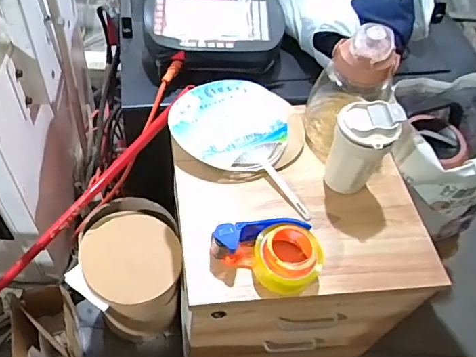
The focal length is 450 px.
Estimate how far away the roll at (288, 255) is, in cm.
66.7
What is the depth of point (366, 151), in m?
0.67
